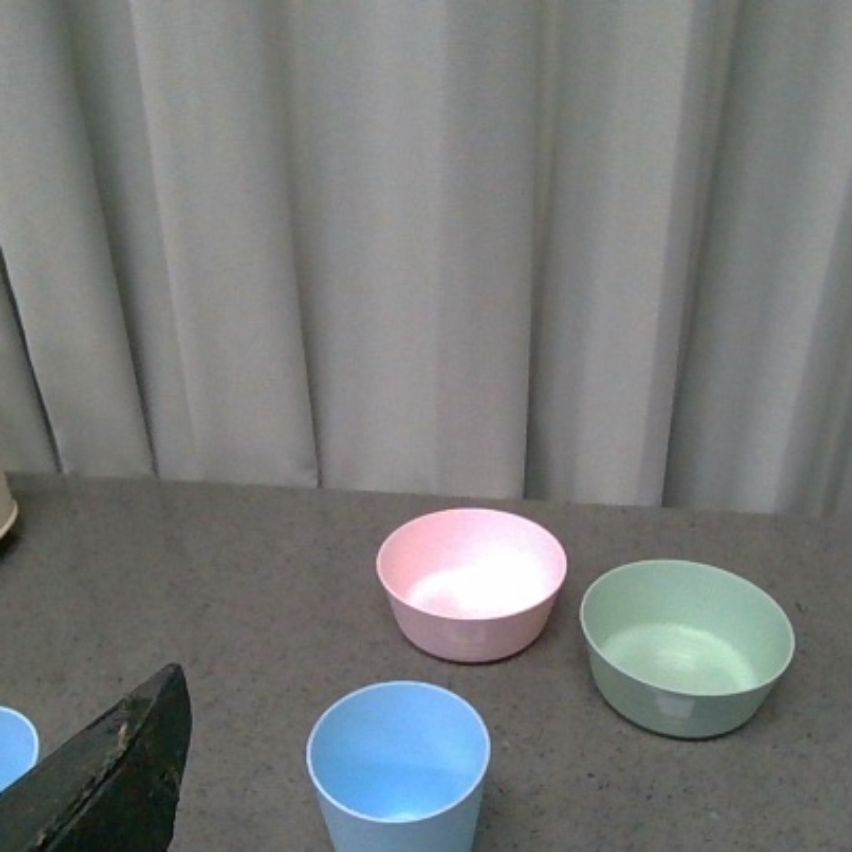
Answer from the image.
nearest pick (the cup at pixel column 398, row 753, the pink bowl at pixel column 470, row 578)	the cup
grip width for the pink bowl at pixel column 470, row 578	11.3 centimeters
